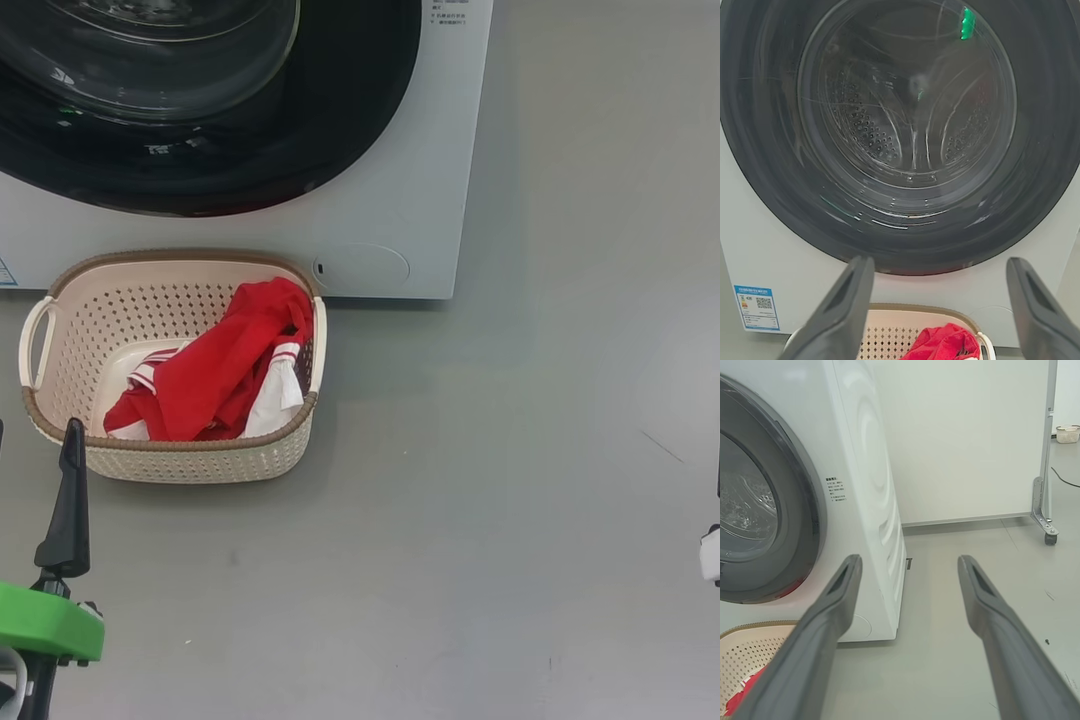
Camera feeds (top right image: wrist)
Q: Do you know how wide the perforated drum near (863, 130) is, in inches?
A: roughly 11.2 inches
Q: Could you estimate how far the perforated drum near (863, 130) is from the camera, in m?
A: roughly 0.490 meters
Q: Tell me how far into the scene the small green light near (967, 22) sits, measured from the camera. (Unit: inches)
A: roughly 15.4 inches
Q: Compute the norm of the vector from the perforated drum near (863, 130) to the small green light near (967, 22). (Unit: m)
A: roughly 0.204 meters
